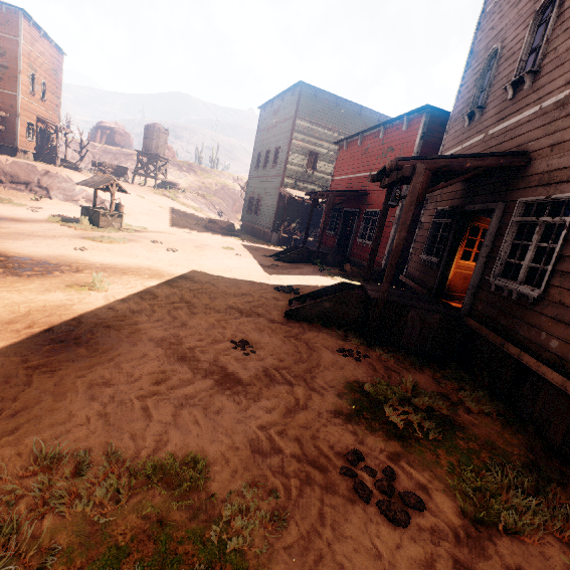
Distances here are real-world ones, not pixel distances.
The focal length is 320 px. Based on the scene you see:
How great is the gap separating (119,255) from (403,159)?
851 centimetres

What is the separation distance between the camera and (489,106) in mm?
7969

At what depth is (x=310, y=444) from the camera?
344 centimetres

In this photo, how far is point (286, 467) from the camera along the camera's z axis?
3.08 meters

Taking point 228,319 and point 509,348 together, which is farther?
point 228,319

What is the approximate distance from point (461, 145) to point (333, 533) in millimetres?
9781

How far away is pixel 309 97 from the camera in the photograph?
22.2 metres

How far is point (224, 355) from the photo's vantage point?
5.00 meters

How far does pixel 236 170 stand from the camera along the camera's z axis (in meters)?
77.8

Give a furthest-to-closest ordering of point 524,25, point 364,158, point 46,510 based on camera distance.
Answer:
point 364,158
point 524,25
point 46,510

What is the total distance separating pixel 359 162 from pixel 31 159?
98.7 feet

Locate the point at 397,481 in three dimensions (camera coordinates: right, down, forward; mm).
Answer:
(1086, 1904, 3209)

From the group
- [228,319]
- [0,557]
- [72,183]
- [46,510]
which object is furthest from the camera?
[72,183]

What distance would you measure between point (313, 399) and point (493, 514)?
208 cm

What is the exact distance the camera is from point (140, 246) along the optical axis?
473 inches

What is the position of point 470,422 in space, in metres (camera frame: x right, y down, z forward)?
(2.54, 1.88, 4.56)

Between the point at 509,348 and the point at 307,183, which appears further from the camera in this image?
the point at 307,183

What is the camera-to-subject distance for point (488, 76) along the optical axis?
345 inches

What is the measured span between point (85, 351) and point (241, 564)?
3.29m

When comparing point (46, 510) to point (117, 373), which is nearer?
point (46, 510)

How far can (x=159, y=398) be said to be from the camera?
3.62 m

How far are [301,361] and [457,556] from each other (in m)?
3.14

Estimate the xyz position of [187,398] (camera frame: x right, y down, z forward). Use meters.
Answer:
(-1.16, 1.33, 3.75)
